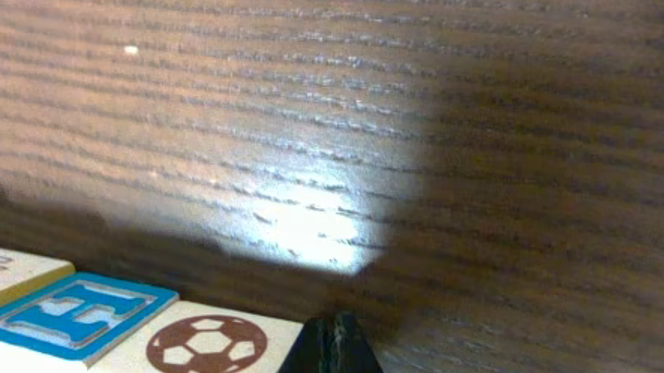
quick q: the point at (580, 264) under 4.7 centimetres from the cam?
No
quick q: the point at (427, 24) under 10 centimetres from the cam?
Yes
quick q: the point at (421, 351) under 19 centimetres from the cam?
Yes
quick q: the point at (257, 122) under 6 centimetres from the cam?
No
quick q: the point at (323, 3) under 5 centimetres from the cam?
No
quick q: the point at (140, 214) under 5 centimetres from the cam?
No
